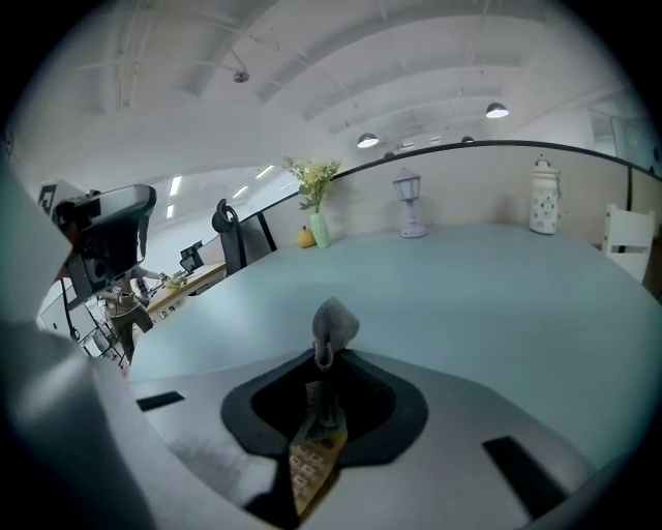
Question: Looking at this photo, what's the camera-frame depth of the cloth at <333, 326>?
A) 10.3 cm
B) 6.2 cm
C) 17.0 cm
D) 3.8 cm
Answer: A

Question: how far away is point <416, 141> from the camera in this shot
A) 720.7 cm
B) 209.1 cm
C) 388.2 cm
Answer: C

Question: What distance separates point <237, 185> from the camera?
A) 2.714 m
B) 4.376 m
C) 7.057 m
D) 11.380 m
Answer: B

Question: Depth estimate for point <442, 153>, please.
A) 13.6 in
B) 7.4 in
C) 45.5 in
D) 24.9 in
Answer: A

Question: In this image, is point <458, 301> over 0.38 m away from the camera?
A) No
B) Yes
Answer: A

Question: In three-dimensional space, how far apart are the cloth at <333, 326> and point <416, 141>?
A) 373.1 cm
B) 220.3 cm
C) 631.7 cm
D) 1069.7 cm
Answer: C

